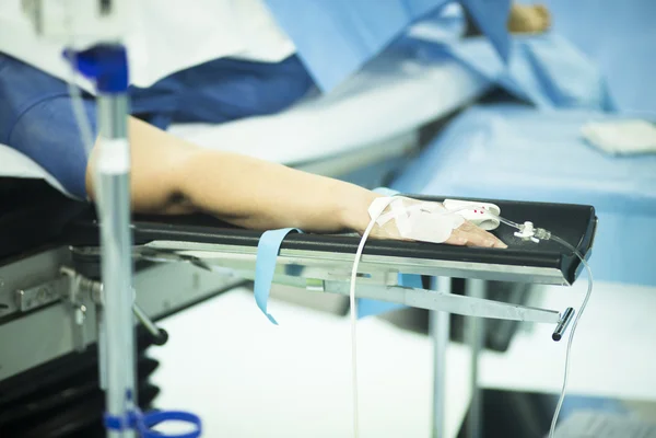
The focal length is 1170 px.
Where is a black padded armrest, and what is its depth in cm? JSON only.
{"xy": [513, 210], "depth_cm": 147.0}
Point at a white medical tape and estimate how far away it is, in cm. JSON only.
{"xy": [417, 219], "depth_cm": 135.2}
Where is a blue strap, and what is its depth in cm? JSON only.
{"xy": [268, 265], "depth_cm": 137.5}
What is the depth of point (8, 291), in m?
1.51
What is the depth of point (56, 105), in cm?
165.8
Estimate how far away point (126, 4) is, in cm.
102.2
